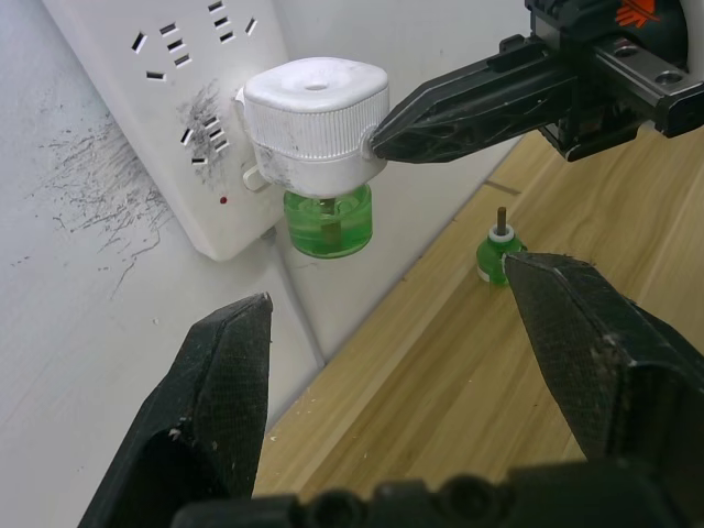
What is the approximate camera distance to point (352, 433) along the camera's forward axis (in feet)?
1.15

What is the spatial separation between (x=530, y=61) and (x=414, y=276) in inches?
12.26

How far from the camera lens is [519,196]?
48.4cm

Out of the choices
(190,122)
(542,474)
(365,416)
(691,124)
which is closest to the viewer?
(542,474)

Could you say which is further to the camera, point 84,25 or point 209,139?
point 209,139

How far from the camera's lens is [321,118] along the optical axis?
169mm

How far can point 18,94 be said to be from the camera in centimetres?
16.7

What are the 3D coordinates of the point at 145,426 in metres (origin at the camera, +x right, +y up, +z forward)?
(-0.031, -0.024, 0.063)

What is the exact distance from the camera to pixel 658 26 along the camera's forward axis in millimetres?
139

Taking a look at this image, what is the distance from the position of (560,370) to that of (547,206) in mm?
429

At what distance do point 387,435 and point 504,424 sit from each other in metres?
0.09

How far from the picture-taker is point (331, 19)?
265 millimetres

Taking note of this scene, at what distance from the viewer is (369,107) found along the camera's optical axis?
17.2cm

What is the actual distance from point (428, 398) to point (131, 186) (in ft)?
0.91

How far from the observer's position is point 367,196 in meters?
0.21

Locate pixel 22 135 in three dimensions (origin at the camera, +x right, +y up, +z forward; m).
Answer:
(-0.134, 0.050, 0.172)

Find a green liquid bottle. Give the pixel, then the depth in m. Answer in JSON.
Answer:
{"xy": [327, 223], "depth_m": 0.210}

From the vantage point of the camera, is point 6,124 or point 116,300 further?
point 116,300
